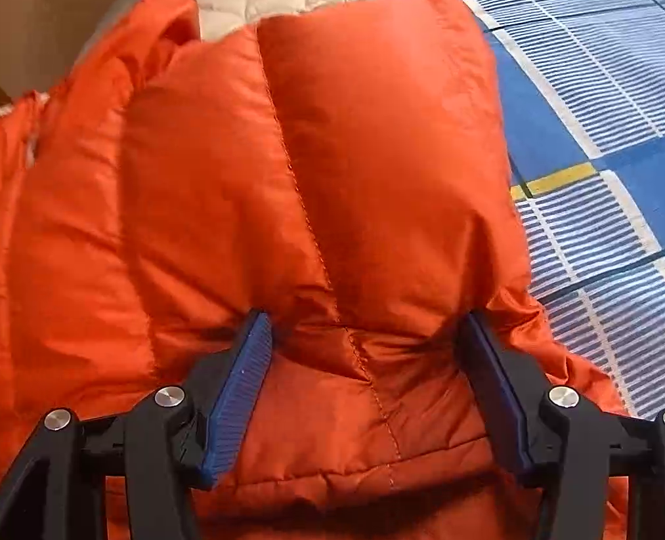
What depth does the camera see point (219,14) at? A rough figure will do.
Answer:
About 0.49 meters.
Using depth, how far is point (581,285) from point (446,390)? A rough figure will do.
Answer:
Roughly 0.07 meters in a straight line.
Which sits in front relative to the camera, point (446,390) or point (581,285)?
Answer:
Looks like point (446,390).
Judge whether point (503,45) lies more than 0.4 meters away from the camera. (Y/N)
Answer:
N
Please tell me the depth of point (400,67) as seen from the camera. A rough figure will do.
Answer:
It's roughly 0.11 meters from the lens.
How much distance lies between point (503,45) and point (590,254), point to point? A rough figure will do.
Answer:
It's about 0.13 meters.
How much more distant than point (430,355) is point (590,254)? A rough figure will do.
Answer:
About 0.03 meters further away.
